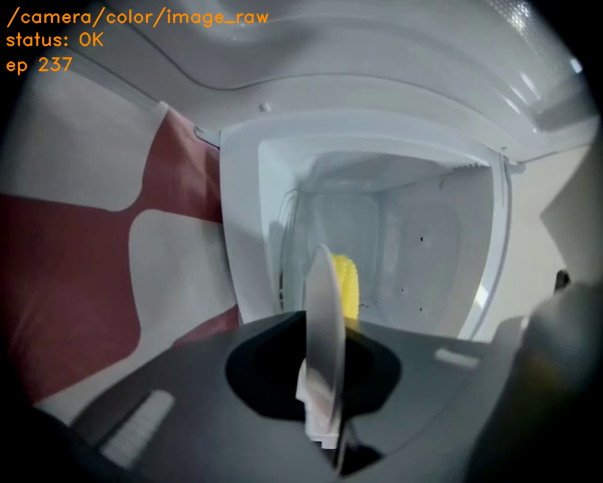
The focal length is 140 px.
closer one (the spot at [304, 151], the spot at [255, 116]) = The spot at [255, 116].
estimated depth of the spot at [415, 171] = 13.3 centimeters.
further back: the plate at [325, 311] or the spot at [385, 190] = The spot at [385, 190].
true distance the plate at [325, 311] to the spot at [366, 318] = 27.6 centimeters.
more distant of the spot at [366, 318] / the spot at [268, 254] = The spot at [366, 318].
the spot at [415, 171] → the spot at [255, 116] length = 17.8 centimeters.
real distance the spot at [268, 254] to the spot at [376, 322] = 31.1 centimeters.
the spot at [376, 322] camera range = 27.1 centimeters.
